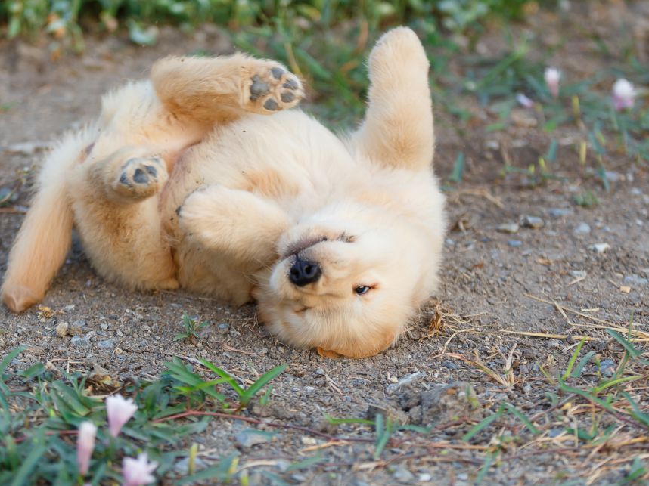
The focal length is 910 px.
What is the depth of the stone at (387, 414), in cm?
268.2
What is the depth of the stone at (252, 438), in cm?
255.3
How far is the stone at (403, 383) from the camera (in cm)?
294.3
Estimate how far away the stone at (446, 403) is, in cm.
268.4
